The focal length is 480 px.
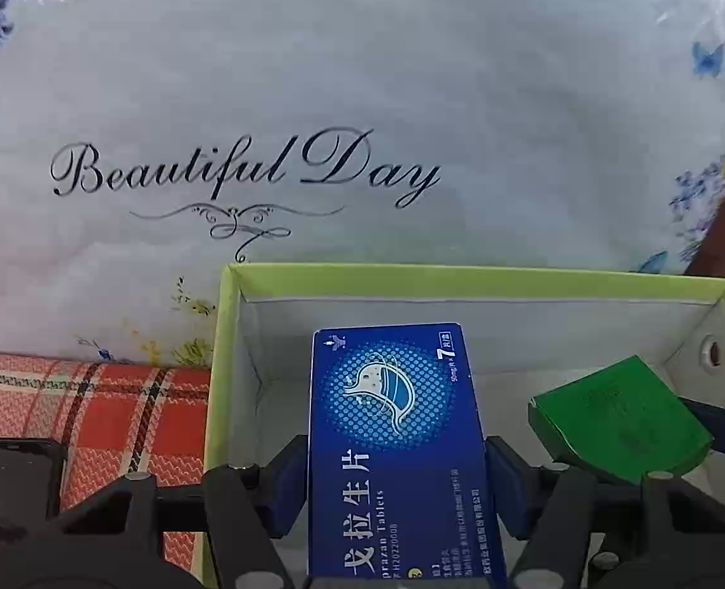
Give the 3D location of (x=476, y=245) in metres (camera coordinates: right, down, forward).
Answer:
(0.052, -0.023, 0.213)

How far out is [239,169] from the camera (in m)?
0.184

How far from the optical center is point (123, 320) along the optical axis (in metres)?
0.248

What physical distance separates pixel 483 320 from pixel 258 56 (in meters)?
0.156

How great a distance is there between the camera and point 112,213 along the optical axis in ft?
0.641

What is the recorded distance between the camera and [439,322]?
222 millimetres

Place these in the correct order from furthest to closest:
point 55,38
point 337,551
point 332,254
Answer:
point 332,254 > point 55,38 > point 337,551

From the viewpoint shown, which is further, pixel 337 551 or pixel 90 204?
pixel 90 204

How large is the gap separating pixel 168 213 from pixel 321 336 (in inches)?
3.74

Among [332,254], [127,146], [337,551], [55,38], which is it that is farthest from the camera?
[332,254]

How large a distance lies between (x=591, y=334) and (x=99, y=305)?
27.5 centimetres

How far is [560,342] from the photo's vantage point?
0.242m

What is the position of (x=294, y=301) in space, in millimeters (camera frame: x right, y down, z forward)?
(-30, 3, 209)

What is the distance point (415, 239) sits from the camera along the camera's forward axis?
0.210m

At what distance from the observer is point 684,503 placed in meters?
0.071

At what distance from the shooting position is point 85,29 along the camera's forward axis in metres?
0.133

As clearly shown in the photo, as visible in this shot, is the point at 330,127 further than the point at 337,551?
Yes

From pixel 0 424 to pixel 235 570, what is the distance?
0.872 ft

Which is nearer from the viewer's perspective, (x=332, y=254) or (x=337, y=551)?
(x=337, y=551)

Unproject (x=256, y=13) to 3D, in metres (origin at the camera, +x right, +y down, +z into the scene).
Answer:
(-0.037, -0.096, 0.139)

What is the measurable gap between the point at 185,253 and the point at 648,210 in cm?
22.2

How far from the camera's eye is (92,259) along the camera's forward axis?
8.42 inches
